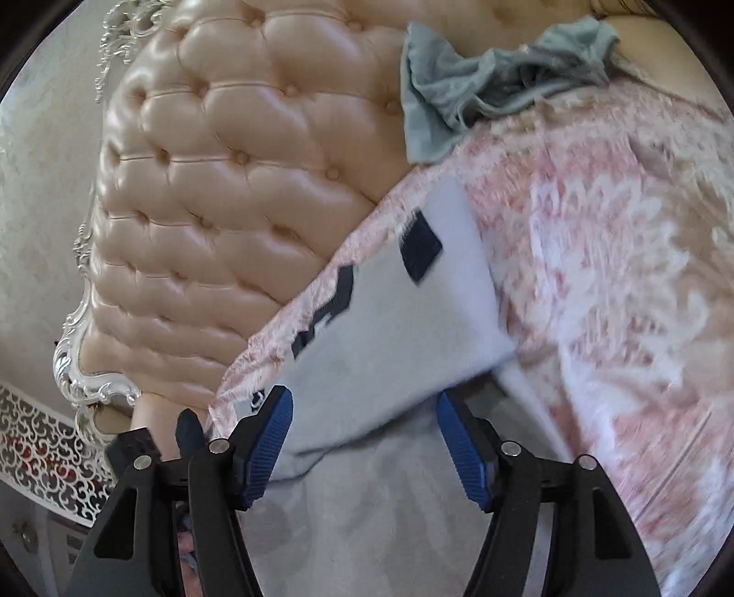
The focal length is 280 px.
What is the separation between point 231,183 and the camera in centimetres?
36.7

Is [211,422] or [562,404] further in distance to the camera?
[211,422]

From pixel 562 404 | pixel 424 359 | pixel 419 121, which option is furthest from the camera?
pixel 419 121

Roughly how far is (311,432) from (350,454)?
47 millimetres

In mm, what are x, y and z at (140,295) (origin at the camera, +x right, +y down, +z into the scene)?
(-498, -43, 481)

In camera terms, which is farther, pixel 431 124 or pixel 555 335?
pixel 431 124

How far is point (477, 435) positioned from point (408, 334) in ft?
0.284

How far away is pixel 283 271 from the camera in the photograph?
0.479 meters

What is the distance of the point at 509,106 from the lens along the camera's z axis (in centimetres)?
20.8

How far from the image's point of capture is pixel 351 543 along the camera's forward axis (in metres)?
0.135

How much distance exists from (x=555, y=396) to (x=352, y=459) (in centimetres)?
13.3

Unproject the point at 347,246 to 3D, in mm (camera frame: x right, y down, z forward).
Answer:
(-22, -95, 388)

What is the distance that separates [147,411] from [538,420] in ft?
3.096

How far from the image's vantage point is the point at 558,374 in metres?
0.099

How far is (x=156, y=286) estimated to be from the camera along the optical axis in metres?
0.472

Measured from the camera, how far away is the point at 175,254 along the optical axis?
432 millimetres

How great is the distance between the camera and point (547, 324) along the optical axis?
0.367 feet

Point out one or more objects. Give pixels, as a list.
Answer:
- sweater (390,322)
